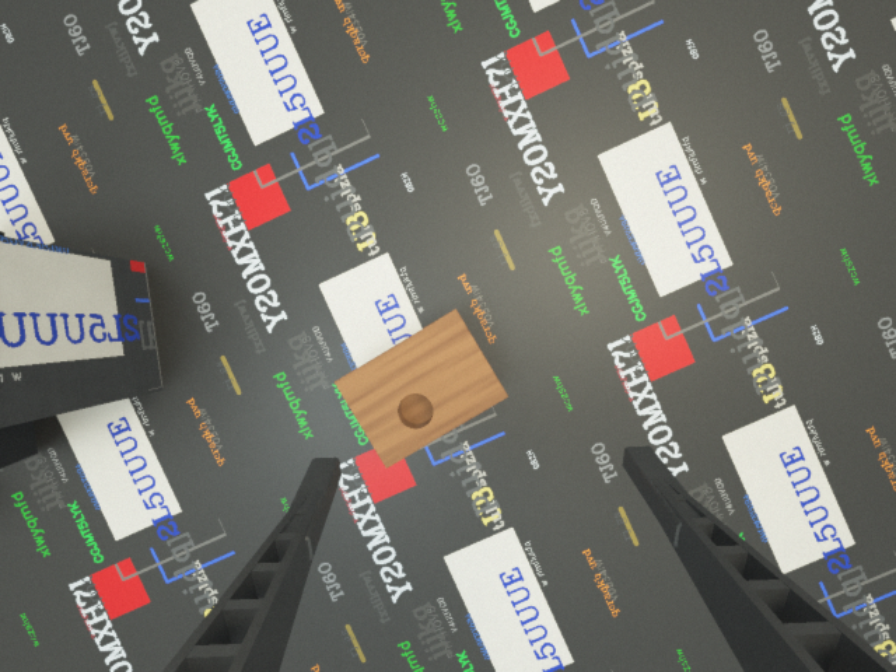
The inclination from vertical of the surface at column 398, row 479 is 90 deg.
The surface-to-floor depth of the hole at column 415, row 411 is 11 millimeters.
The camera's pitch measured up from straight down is 2 deg.
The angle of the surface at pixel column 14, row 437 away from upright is 19 deg.
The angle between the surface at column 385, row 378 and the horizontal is 0 deg.
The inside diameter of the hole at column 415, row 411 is 17 millimeters.
